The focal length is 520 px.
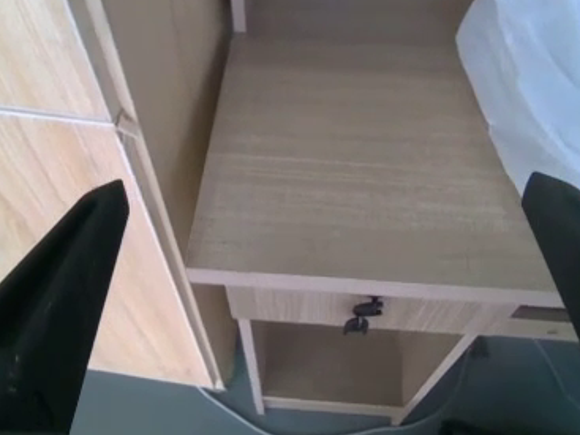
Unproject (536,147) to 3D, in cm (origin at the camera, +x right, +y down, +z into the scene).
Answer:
(22.2, -6.3, 48.6)

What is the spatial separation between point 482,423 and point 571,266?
1094mm

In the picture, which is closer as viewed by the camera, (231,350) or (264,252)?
(264,252)

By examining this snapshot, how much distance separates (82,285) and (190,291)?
59.3cm

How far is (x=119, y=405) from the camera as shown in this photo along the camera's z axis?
3.532ft

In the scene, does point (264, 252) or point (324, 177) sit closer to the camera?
point (264, 252)

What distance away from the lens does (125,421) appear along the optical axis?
1.060 meters

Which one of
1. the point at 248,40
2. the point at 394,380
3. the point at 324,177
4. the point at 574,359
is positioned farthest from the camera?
the point at 574,359

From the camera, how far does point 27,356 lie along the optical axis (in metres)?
0.080

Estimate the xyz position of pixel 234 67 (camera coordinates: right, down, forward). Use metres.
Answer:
(-0.066, -0.171, 0.599)

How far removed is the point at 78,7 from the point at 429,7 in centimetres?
48.9

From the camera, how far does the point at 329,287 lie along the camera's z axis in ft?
1.520

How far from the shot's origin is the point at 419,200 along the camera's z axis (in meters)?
0.504

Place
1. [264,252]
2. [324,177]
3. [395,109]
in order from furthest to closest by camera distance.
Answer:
[395,109], [324,177], [264,252]

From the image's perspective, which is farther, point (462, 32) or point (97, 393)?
point (97, 393)

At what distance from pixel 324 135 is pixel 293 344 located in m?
0.587

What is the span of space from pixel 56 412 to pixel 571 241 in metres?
0.106

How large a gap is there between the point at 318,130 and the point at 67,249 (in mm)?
461

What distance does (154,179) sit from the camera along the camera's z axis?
0.483m

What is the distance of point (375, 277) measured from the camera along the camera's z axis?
1.494 ft

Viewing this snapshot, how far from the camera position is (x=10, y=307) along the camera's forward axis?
8.9 centimetres

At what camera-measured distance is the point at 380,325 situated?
1.907 feet

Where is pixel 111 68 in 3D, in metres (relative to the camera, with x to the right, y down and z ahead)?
(-0.131, -0.107, 0.375)
